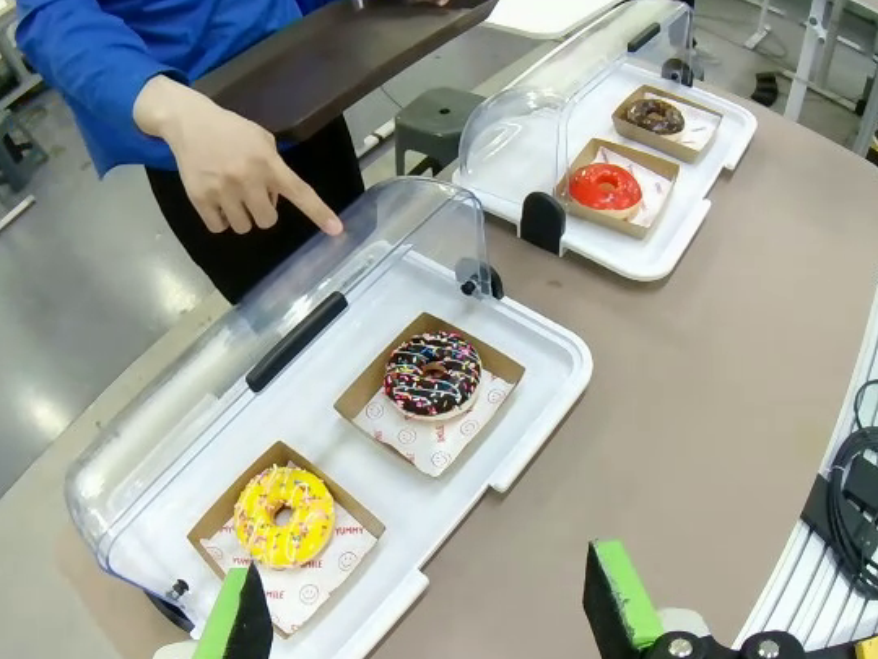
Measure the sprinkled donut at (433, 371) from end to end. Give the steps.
Real size: about 9.0 cm
Edge pixels: (387, 365), (478, 382)
Size in pixels = sqrt((478 - 387)^2 + (382 - 365)^2) = 93 px
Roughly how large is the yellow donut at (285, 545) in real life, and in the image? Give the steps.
Real size: about 9.1 cm
Edge pixels: (284, 467), (284, 567)
Size in pixels = 567 - 467 = 100 px
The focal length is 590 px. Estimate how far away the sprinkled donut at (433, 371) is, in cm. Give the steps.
Depth = focal length * real size / size in pixels = 590 * 9.0 / 93 = 57.1 cm
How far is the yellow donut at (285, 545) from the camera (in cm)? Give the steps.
Depth = focal length * real size / size in pixels = 590 * 9.1 / 100 = 53.7 cm
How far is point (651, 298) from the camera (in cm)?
61.8
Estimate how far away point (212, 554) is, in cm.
51.8
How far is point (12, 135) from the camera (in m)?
2.76
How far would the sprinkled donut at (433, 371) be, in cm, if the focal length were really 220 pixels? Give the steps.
Depth = focal length * real size / size in pixels = 220 * 9.0 / 93 = 21.3 cm
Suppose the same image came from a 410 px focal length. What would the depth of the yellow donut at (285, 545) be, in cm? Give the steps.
Depth = focal length * real size / size in pixels = 410 * 9.1 / 100 = 37.3 cm
